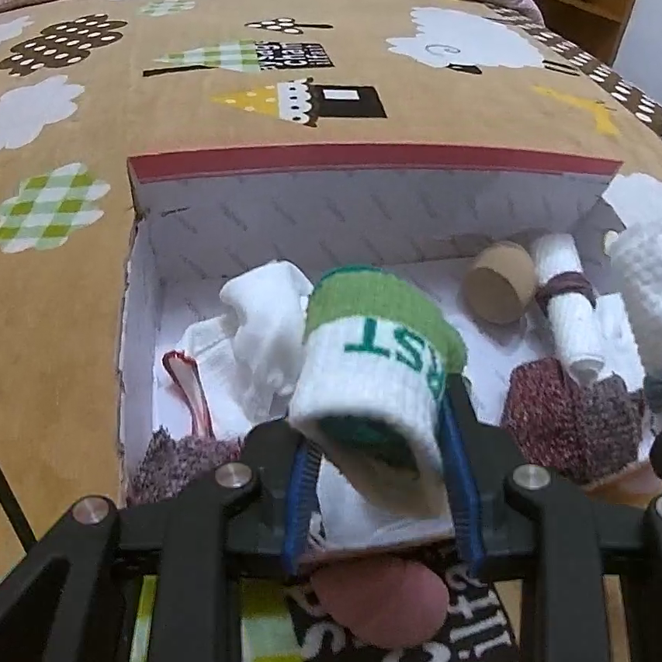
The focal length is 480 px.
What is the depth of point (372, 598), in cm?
13.9
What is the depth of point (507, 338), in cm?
26.5
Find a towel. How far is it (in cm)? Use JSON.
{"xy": [573, 323], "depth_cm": 22.8}
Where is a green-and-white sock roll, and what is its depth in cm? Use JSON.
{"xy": [384, 351], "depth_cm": 9.8}
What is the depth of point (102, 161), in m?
0.358
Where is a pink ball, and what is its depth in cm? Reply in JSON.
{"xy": [388, 600], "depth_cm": 13.8}
